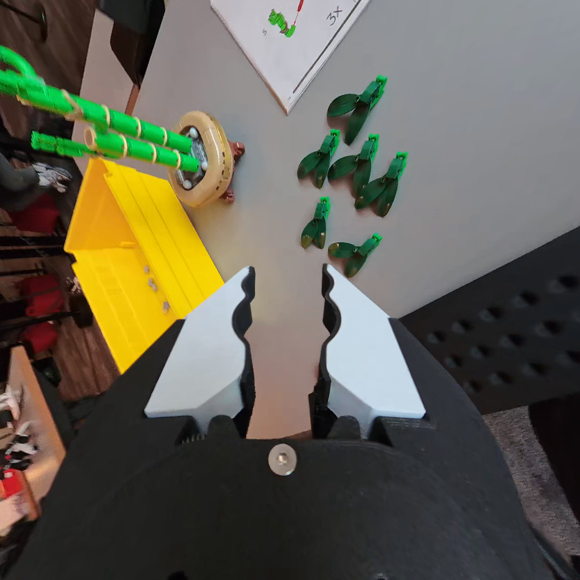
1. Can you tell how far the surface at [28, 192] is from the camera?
2.108 meters from the camera.
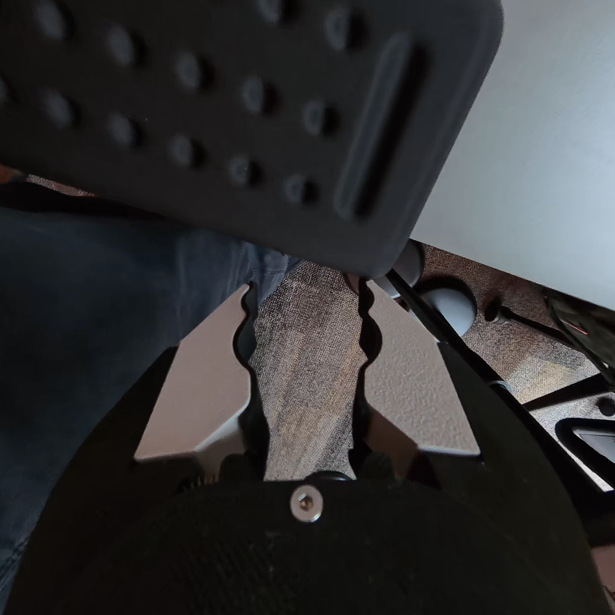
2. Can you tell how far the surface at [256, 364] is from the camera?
1.056 meters from the camera.
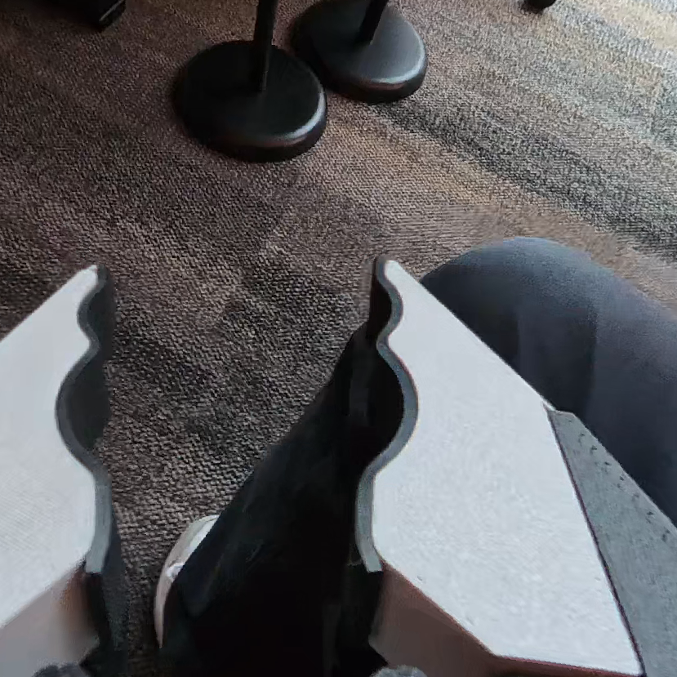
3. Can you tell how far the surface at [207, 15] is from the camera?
1.122 meters from the camera.
